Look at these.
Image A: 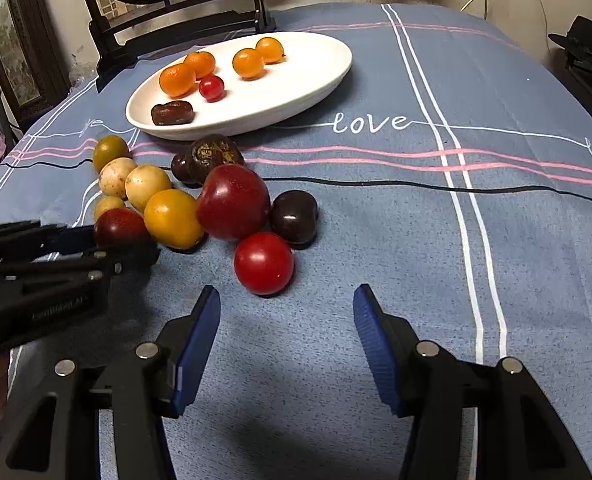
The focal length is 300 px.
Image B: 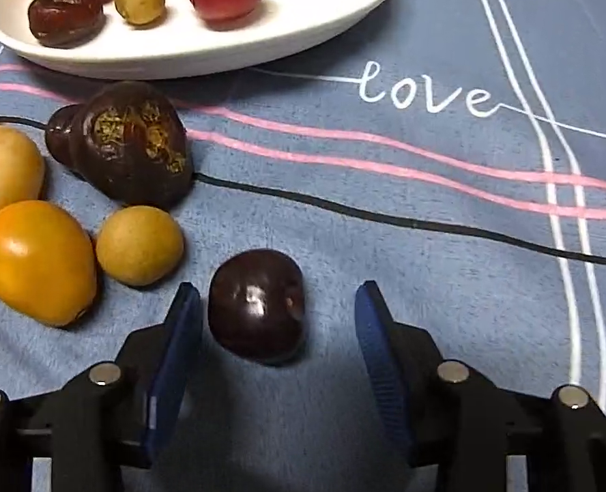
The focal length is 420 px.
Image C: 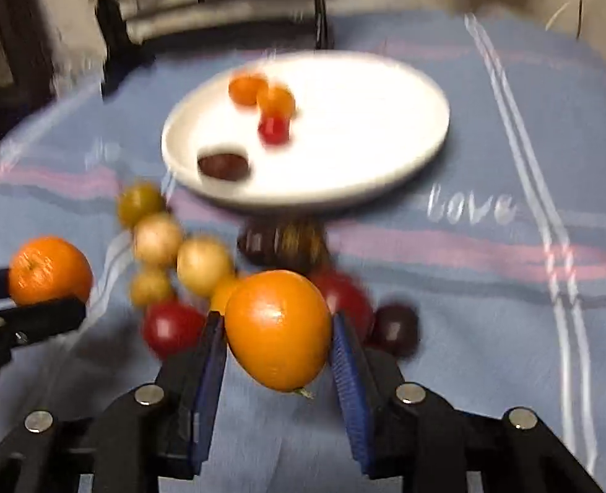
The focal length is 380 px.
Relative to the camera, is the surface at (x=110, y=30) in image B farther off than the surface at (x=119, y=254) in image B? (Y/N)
Y.
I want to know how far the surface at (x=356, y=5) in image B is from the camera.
Along the camera's viewing axis, the surface at (x=356, y=5) in image B is 6 inches out.
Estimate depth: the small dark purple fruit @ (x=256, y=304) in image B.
Looking through the camera, the small dark purple fruit @ (x=256, y=304) in image B is about 4 inches away.
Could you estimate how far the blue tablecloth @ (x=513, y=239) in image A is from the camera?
The range from the camera to the blue tablecloth @ (x=513, y=239) in image A is 6 inches.
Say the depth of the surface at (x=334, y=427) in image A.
The depth at the surface at (x=334, y=427) in image A is 5 inches.
